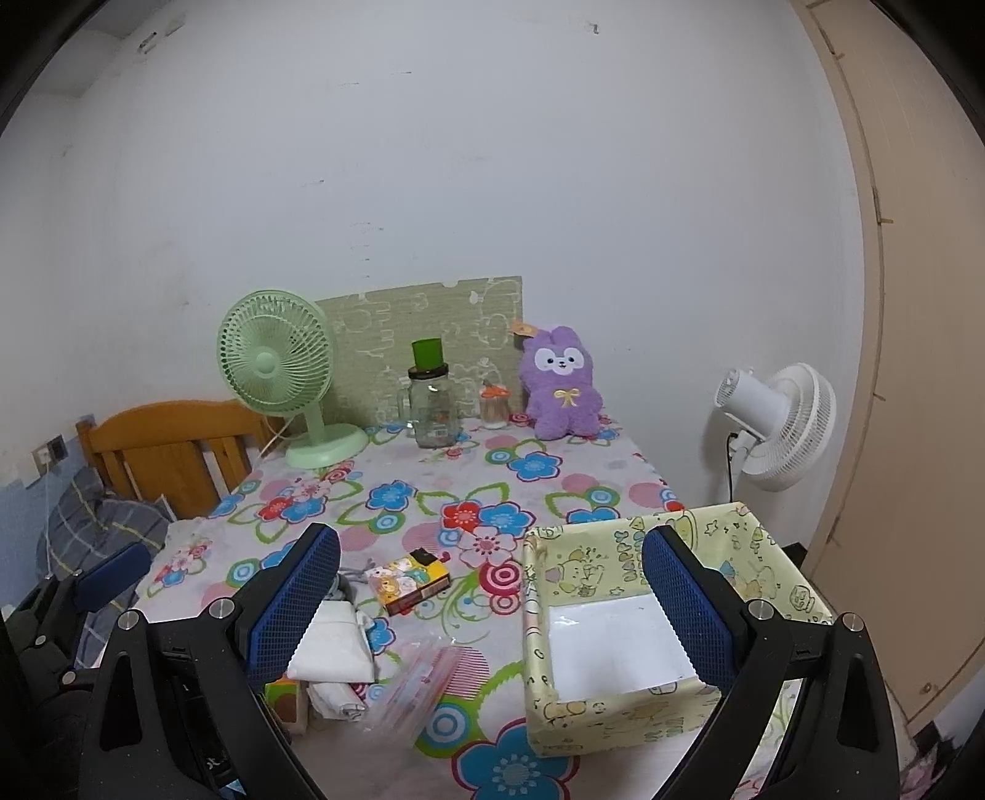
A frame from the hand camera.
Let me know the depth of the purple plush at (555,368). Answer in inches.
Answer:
About 26.2 inches.
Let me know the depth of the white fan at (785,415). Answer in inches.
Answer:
About 23.8 inches.
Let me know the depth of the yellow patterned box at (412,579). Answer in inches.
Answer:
About 13.3 inches.
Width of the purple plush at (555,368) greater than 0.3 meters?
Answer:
No
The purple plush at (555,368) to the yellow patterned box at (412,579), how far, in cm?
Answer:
45.4 centimeters or so.
